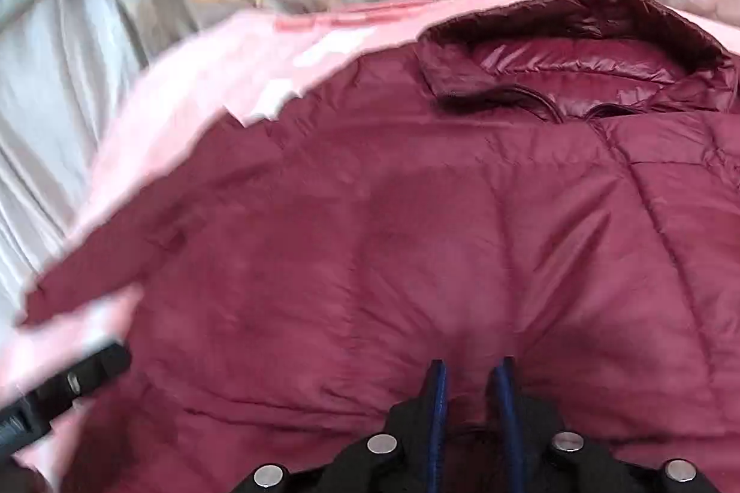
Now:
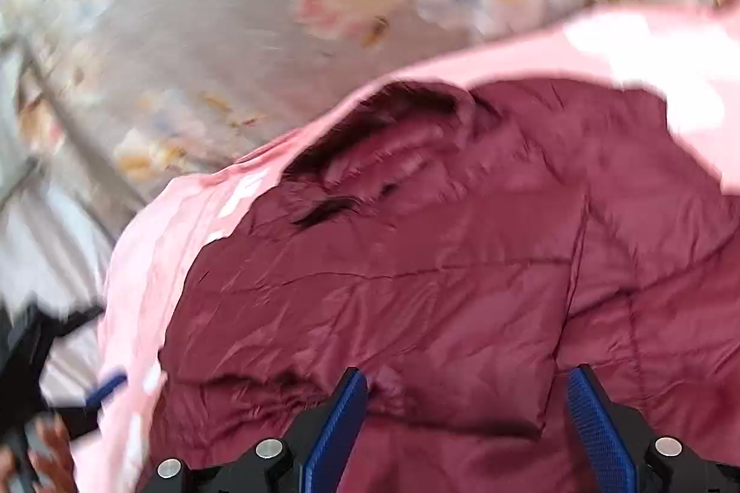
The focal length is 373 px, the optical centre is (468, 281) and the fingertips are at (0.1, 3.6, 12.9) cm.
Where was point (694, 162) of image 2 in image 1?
out of view
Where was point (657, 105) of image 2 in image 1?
out of view
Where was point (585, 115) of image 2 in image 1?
out of view
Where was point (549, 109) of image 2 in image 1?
out of view
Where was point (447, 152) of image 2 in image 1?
[695, 107]
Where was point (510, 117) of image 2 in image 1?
out of view
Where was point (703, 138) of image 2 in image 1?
out of view
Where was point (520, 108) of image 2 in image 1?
out of view
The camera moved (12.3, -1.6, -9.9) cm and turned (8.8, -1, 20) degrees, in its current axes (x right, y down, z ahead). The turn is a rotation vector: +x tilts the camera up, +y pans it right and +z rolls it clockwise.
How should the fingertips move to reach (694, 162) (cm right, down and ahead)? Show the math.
Match in image 1: out of view, so can't triangulate
Depth by eye ≈ 18.0 cm
Right of the camera ≈ 13.2 cm
Down from the camera ≈ -7.0 cm
From the fingertips = (right, down, depth) - fingertips = (13.2, -7.0, 18.0) - (0.1, 3.6, 12.9) = (13.1, -10.6, 5.1) cm
Between the fingers? no
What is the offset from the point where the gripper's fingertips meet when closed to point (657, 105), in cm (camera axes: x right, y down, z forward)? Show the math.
Match in image 1: out of view, so can't triangulate
Depth by eye ≈ 22.5 cm
Right of the camera ≈ 13.8 cm
Down from the camera ≈ -12.9 cm
From the fingertips = (right, down, depth) - fingertips = (13.8, -12.9, 22.5) - (0.1, 3.6, 12.9) = (13.7, -16.5, 9.6) cm
Between the fingers? no
